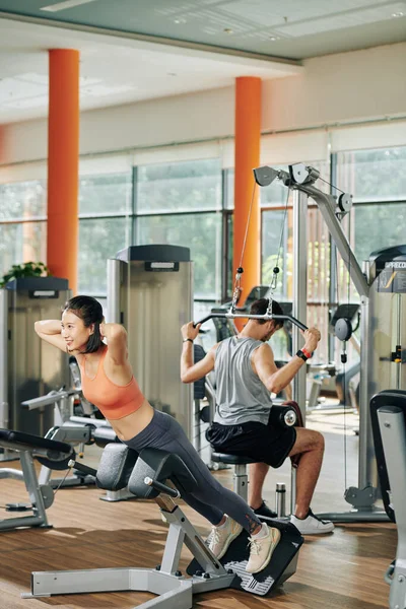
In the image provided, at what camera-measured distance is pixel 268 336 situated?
4.39m

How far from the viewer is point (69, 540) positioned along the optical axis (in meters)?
4.46

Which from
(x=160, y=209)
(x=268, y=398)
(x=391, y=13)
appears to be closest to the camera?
(x=268, y=398)

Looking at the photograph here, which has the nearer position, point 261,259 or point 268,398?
point 268,398

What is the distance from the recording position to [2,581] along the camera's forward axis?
3828mm

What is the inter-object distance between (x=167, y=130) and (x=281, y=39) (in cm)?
284

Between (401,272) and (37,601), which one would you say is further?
(401,272)

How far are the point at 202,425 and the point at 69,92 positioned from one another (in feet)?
11.0

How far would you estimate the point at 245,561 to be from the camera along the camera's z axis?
3.80 metres

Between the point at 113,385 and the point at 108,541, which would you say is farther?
the point at 108,541

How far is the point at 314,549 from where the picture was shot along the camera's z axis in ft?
14.1

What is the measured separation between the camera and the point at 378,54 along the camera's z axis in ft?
29.7

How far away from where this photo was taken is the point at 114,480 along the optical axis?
138 inches

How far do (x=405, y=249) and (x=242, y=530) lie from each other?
1802mm

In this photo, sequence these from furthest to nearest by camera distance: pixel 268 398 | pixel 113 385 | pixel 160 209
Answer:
1. pixel 160 209
2. pixel 268 398
3. pixel 113 385

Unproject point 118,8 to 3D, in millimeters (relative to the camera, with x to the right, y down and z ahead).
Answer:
(-717, -2502, 7770)

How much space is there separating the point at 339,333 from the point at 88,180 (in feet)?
27.5

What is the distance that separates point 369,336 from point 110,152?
789cm

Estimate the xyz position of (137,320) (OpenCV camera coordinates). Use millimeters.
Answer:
(-405, 97, 5684)

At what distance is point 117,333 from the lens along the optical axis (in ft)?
10.7

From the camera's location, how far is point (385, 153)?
953 cm

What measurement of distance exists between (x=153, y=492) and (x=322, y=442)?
1.36 metres

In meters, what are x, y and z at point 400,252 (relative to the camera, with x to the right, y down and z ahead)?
(1.04, -0.28, 4.84)
